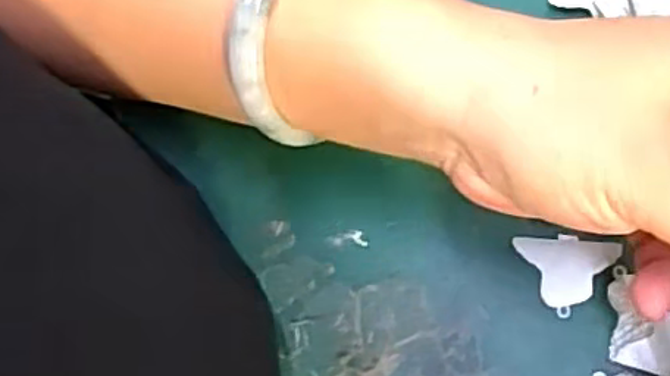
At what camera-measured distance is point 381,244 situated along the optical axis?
300mm

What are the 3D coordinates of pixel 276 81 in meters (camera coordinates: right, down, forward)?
(-0.016, -0.031, 0.247)

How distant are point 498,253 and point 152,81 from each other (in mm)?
129

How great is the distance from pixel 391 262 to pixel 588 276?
0.069m

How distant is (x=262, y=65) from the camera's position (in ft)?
0.795

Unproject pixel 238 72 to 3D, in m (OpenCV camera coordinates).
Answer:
(-0.026, -0.033, 0.243)

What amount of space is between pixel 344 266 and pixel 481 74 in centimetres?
11.3

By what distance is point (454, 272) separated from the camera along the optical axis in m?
0.293

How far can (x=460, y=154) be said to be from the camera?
8.89 inches

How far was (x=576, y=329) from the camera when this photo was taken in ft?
0.913

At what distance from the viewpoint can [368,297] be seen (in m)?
0.296

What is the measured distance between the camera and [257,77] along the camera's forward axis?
0.802 feet

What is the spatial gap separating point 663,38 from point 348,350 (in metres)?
0.150

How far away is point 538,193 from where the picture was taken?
20.7cm

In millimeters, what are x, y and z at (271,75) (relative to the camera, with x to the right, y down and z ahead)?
(-17, -32, 246)

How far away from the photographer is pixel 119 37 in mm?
274
